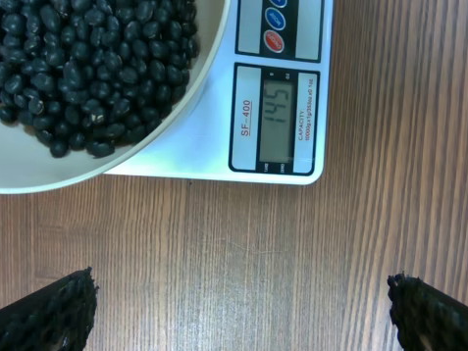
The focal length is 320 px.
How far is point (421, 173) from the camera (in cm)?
22.4
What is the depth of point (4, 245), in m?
0.217
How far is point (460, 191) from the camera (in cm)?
22.5
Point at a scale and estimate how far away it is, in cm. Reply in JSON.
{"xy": [248, 138], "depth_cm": 19.9}
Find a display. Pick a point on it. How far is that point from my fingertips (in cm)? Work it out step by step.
Where the fingertips would meet: pixel (247, 290), depth ≈ 9.5 cm
Display: pixel (275, 143), depth ≈ 20.2 cm
Forward = object depth − fingertip depth = 20.2 − 9.5 = 10.7 cm
Right of the fingertips ≈ 1.7 cm
Down from the fingertips ≈ -5.5 cm
Total distance = √(forward² + right² + down²) = √(10.7² + 1.7² + (-5.5)²) = 12.2 cm
